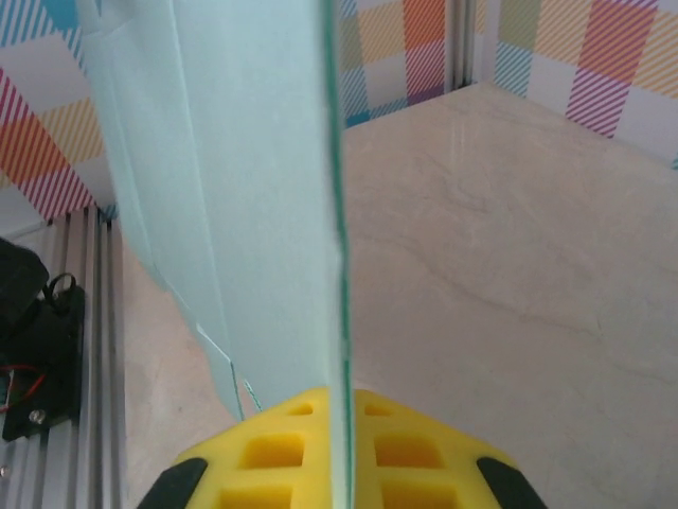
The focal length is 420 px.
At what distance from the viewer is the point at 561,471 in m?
0.309

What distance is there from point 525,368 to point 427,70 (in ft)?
2.100

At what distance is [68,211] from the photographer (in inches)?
27.38

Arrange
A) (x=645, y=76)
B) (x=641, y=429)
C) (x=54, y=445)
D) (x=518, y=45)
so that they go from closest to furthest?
(x=641, y=429) → (x=54, y=445) → (x=645, y=76) → (x=518, y=45)

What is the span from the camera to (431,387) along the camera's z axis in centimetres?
37.4

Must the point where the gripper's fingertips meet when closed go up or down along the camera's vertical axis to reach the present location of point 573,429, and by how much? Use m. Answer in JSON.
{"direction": "down", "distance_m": 0.103}

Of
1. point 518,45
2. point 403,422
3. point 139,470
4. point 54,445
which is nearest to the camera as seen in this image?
point 403,422

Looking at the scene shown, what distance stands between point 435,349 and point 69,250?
55.1 cm

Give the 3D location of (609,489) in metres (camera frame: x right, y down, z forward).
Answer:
(0.198, 0.167, 0.296)

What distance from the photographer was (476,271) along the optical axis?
462mm

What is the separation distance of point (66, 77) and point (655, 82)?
2.563 feet

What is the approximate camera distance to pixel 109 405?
41.8 cm

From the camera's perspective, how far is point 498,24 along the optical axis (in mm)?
710

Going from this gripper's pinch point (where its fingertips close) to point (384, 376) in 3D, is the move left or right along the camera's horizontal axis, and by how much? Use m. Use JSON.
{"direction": "right", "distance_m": 0.045}

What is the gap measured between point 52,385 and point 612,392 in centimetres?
53.5

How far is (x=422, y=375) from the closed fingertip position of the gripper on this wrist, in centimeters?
31.1

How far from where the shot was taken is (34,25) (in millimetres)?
536

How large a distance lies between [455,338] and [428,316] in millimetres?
36

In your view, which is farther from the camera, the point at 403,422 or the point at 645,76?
the point at 645,76

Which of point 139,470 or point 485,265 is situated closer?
point 139,470

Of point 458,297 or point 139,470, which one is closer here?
point 139,470

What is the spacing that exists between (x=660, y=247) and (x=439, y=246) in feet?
0.757

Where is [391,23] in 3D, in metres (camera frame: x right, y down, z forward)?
(0.101, -0.408, 0.728)

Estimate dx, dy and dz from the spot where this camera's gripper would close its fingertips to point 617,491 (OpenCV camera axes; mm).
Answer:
(201, 133, 202)

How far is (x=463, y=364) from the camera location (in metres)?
0.385

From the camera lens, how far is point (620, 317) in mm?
391

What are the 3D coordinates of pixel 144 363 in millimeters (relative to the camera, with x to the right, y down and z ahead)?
(-205, 116, 448)
